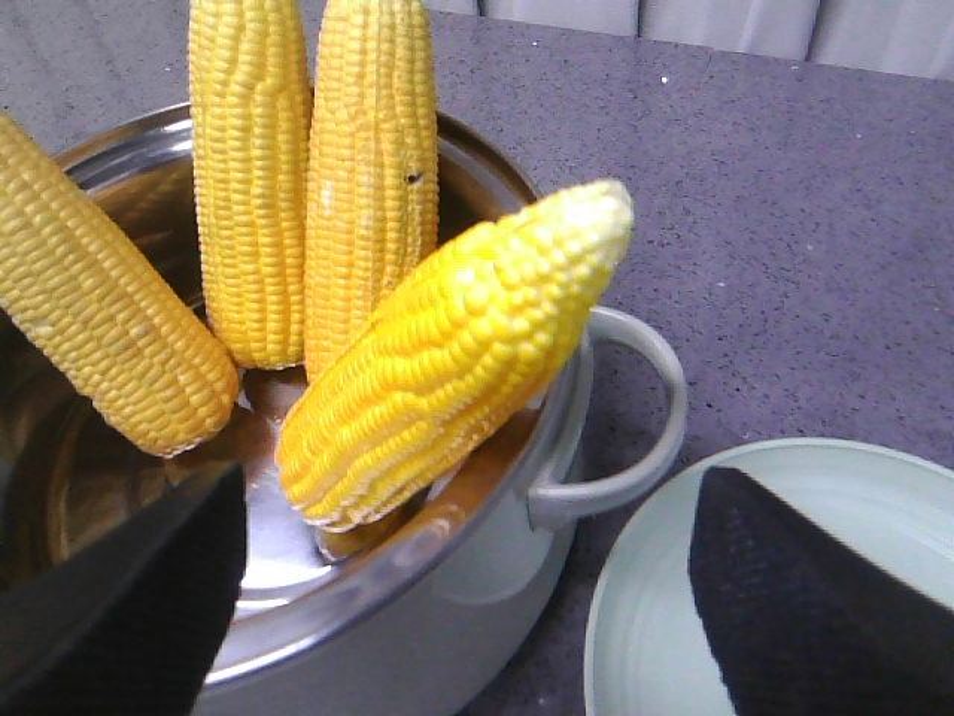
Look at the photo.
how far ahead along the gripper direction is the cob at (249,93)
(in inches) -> ~7.3 in
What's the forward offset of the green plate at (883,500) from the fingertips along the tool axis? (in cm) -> ~16.2 cm
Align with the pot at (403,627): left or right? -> left
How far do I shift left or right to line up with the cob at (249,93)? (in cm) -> 8.2 cm to the left
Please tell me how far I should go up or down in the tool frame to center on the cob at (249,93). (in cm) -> 5.6 cm up
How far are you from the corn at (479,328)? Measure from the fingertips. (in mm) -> ~58 mm
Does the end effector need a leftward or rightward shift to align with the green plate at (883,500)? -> right
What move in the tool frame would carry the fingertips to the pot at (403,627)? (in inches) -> 0.8 in to the left, 3.0 in down and 2.3 in forward
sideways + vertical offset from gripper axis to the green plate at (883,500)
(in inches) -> 6.7 in to the right and 4.1 in down
